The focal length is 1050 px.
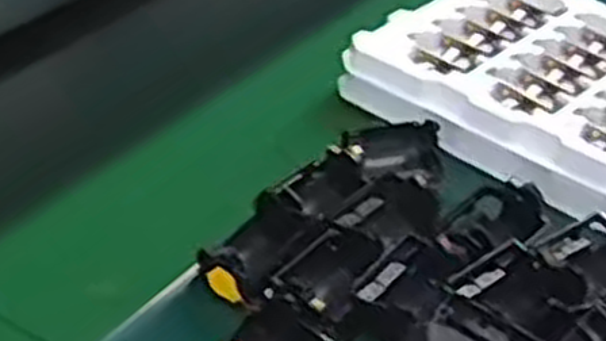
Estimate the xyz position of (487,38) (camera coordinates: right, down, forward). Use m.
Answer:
(0.154, -0.110, 0.867)

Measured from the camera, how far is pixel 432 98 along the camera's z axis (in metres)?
0.783

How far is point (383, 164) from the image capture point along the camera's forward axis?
0.770m

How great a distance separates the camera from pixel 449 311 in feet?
2.032

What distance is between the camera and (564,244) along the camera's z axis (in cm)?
68.9

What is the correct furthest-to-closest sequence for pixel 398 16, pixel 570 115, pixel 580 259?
pixel 398 16 → pixel 570 115 → pixel 580 259

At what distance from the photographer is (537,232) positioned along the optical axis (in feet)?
2.277

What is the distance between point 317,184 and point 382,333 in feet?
0.461

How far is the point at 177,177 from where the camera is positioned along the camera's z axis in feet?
2.620

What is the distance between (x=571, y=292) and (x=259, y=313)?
0.189 meters

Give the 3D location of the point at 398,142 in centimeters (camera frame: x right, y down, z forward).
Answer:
(7.1, -2.1, 77.7)

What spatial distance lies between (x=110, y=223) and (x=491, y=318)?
0.326 metres

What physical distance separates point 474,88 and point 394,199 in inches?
4.88

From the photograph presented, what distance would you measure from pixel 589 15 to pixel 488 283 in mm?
345

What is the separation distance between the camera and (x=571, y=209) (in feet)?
2.405

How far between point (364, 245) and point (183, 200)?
0.619ft

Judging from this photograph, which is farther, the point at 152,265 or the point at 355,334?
the point at 152,265

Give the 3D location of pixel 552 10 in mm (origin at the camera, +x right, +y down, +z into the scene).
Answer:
(218, -140, 906)

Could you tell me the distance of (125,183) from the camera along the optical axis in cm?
81.4

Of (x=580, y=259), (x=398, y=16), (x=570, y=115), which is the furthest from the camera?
(x=398, y=16)

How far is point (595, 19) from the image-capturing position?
89.3 cm

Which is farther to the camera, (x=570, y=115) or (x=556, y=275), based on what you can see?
(x=570, y=115)

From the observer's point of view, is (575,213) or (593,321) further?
(575,213)
